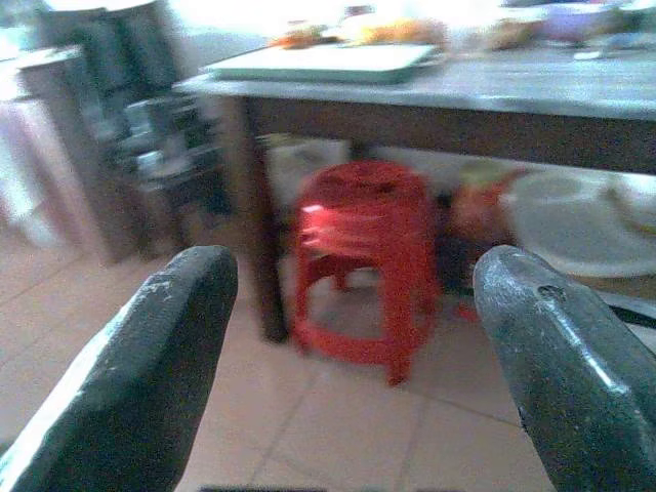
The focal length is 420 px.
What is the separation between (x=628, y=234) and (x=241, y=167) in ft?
2.98

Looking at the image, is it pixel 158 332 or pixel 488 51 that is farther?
pixel 488 51

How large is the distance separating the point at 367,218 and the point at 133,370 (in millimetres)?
787

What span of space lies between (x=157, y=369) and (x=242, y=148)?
2.691 ft

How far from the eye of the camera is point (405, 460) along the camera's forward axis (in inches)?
34.22

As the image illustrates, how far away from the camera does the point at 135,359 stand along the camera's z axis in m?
0.06

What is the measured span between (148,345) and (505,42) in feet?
3.25

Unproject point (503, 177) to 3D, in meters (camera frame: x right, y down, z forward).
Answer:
(0.485, -0.196, 1.191)

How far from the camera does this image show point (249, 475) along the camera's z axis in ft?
2.84

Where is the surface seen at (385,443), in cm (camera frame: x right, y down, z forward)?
(11.4, 42.4, 90.3)

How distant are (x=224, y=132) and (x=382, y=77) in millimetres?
353

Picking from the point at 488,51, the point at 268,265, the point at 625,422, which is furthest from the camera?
the point at 268,265

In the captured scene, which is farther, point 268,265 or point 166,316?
point 268,265

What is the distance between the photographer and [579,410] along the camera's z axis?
6.2 centimetres

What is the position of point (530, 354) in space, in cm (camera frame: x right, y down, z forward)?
(3.5, 1.9, 7.4)

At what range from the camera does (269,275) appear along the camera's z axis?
1009mm

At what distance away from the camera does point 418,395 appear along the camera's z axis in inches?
39.24

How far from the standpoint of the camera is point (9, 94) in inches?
48.83

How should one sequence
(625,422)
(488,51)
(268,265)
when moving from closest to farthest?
(625,422)
(488,51)
(268,265)

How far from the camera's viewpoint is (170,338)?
6.4cm

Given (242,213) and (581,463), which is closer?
(581,463)

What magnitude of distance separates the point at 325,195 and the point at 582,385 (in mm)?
842

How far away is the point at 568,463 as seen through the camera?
0.216ft
